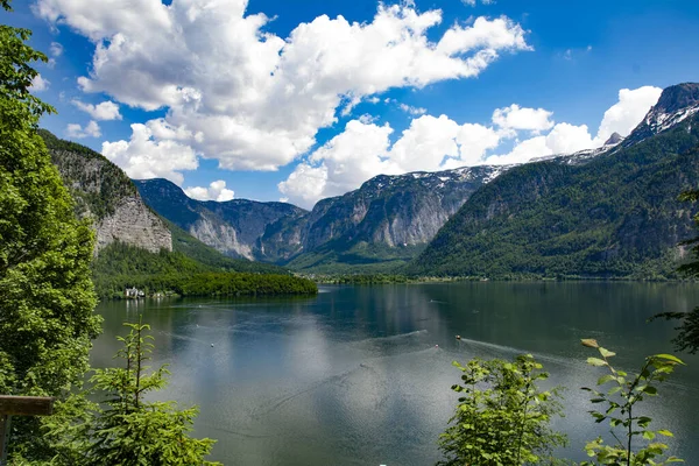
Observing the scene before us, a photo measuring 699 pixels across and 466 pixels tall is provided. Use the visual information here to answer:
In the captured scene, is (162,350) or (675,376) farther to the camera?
(162,350)

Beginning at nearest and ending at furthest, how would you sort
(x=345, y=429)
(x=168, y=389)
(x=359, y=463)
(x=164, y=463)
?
(x=164, y=463)
(x=359, y=463)
(x=345, y=429)
(x=168, y=389)

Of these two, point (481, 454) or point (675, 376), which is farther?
point (675, 376)

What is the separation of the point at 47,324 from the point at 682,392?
57.2m

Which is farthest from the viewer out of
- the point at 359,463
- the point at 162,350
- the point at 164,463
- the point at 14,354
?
the point at 162,350

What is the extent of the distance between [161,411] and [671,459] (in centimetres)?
949

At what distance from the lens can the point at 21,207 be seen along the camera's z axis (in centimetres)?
1362

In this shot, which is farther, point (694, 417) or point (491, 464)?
point (694, 417)

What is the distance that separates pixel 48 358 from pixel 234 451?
2146cm

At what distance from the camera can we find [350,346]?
245ft

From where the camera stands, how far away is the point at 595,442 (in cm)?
675

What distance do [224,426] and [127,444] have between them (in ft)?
107

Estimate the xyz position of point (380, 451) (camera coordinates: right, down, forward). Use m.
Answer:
(2.36, 16.71, 34.50)

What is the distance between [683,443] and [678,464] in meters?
6.99

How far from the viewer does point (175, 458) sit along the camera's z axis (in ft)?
31.4

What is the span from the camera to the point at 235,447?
35000mm

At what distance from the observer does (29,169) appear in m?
15.8

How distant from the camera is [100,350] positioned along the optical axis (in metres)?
68.9

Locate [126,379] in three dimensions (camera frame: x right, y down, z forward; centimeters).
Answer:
(-509, 334, 1029)

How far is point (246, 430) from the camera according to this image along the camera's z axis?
3841 cm

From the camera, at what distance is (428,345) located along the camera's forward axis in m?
74.9

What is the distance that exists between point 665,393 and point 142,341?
54482 mm

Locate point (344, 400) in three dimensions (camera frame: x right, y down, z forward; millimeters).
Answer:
(-546, 17409, 46969)
